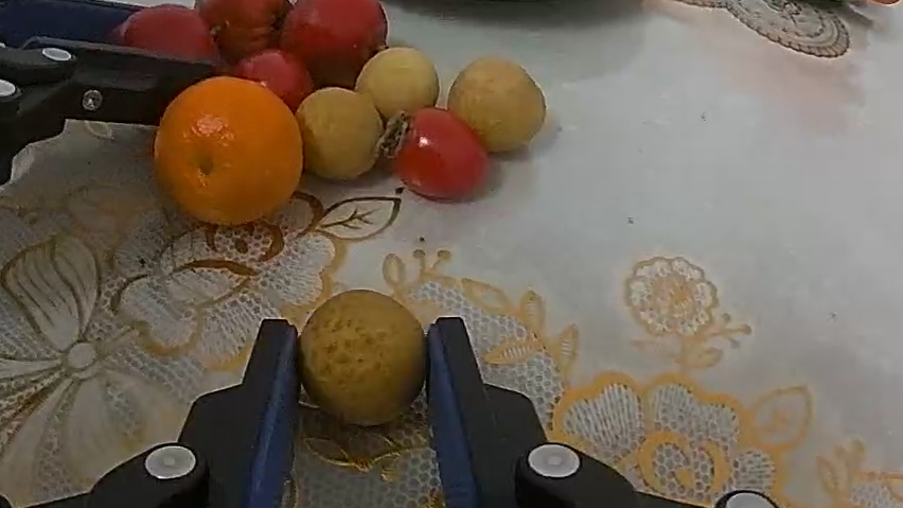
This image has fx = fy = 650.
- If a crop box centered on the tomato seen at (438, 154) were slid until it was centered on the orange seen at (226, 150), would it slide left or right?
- left
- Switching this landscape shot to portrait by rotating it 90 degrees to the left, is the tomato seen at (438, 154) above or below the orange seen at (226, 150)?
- above
